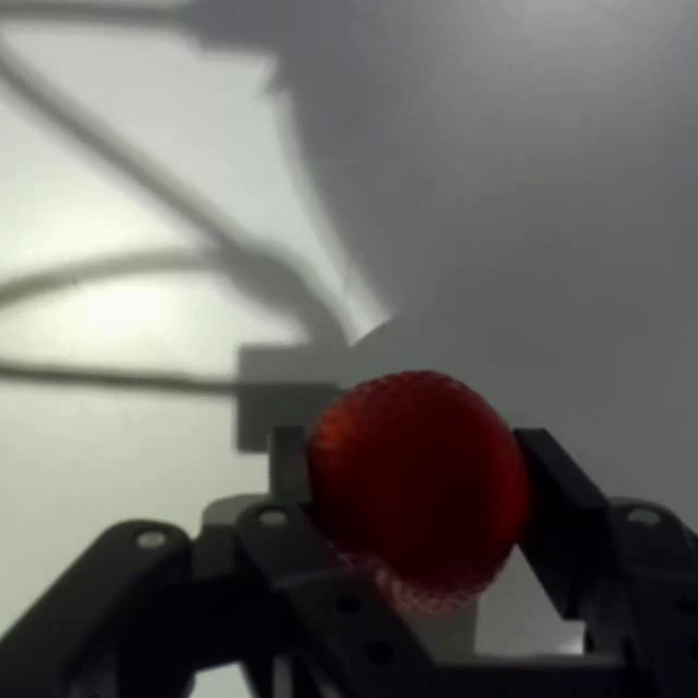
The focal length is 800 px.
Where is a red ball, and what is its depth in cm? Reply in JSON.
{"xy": [420, 485], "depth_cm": 14.3}
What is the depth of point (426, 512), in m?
0.143
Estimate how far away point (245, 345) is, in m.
0.206
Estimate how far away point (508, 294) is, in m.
0.202
